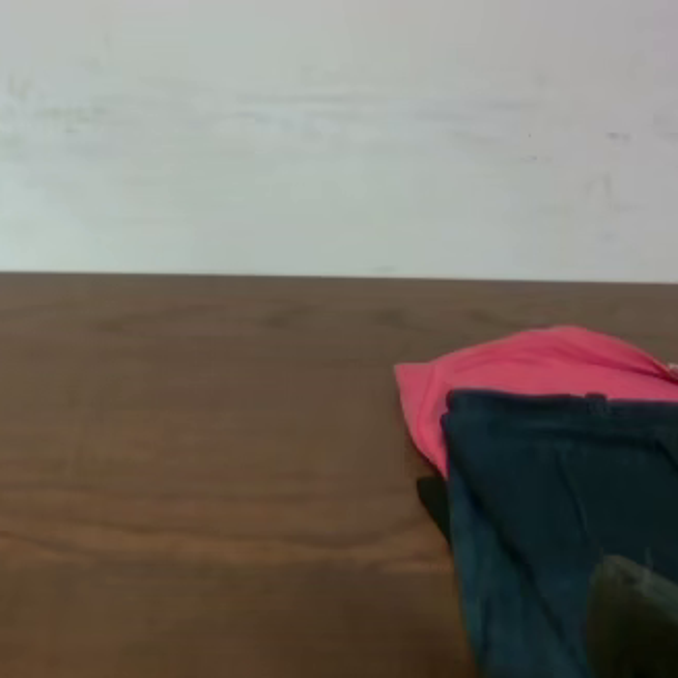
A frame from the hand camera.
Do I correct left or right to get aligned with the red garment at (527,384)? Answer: Right
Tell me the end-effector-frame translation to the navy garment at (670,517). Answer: Right: 19.9 centimeters, then down: 12.4 centimeters, then forward: 18.9 centimeters
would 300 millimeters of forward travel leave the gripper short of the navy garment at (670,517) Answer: No
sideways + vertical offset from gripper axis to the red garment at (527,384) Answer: Right: 17.6 centimeters, then down: 11.6 centimeters
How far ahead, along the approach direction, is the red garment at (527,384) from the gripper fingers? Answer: 31.7 centimeters
